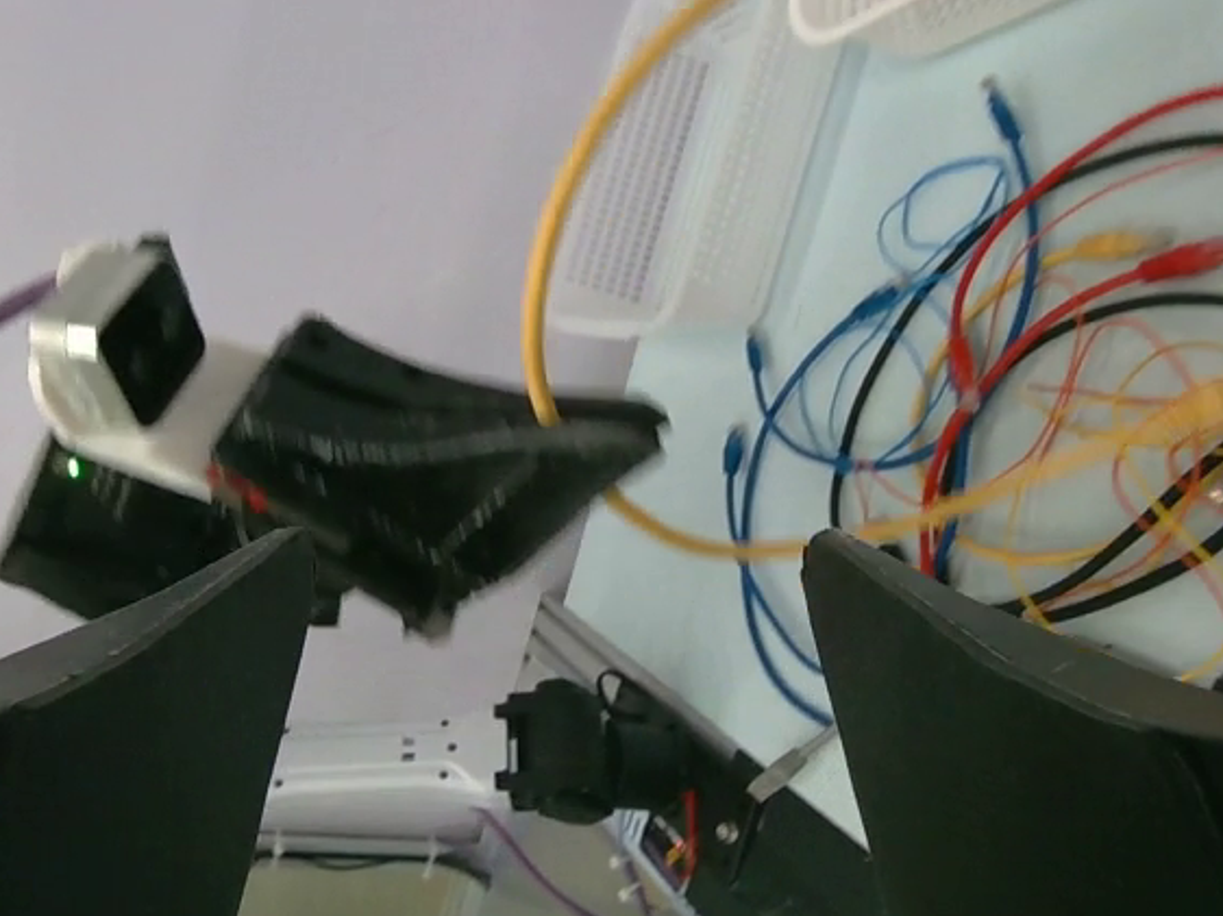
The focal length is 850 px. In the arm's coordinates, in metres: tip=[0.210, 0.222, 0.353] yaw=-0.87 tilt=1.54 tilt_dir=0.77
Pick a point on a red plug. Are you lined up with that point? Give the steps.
Red plug: at (1200, 257)
Where the gripper would land if lowered vertically: right of the picture
Gap right in the picture ≈ 0.013 m, after correcting for the viewing angle (in raw pixels, the point is left of the landing spot)
Gap up in the picture ≈ 0.218 m
Picture right, in the arm's axes = (cos(yaw), sin(yaw)) = (cos(-0.87), sin(-0.87)) = (0.645, -0.764)
Picture up, in the arm's axes = (-sin(yaw), cos(yaw)) = (0.764, 0.645)
Move = gap right * picture right + gap up * picture up = 0.013 * (0.645, -0.764) + 0.218 * (0.764, 0.645) = (0.175, 0.131) m
Goal = tip + move = (0.210, 0.222) + (0.175, 0.131) = (0.385, 0.353) m
Length of the move = sqrt(0.175^2 + 0.131^2) = 0.219 m
Lined up (within 0.02 m)? 0.219 >= 0.02, so no
